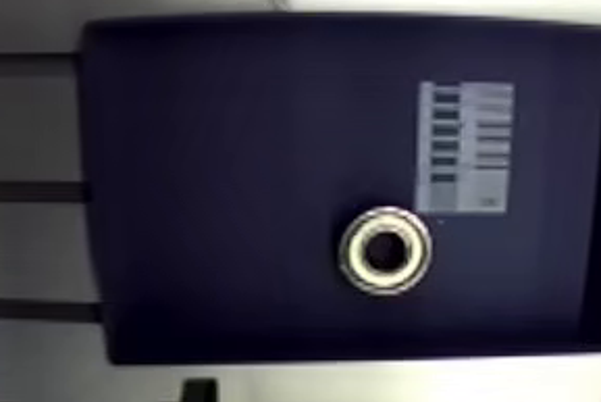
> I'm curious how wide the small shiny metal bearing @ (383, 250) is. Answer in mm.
~34 mm
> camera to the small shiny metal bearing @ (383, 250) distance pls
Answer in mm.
~300 mm
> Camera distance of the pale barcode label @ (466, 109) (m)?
~0.283 m
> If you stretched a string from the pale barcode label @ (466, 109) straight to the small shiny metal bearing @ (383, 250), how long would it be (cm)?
~6.2 cm
